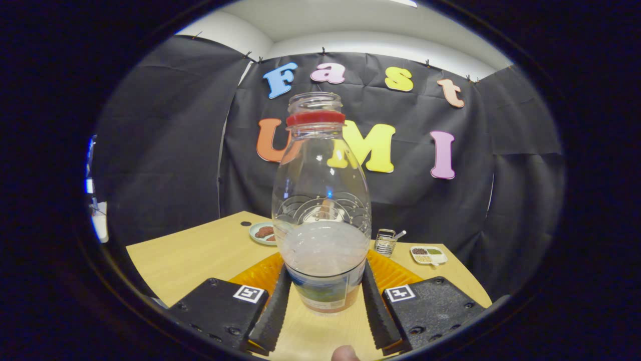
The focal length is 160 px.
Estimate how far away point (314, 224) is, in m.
0.09
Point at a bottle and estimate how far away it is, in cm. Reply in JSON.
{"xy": [321, 207], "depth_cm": 8.4}
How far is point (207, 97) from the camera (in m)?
0.75
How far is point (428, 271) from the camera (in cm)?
41.1
